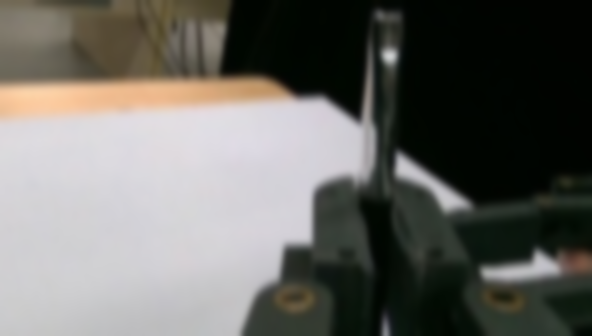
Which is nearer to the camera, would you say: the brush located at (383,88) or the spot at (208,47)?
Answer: the brush located at (383,88)
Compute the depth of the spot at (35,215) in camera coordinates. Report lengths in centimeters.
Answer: 32.7 cm
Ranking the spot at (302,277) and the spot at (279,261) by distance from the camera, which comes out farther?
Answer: the spot at (279,261)
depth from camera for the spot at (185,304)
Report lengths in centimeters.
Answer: 30.0 cm
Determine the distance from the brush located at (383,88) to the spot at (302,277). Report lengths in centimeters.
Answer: 3.6 cm
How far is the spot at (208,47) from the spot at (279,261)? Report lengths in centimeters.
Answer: 175.8 cm
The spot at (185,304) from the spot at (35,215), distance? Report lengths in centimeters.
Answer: 11.7 cm
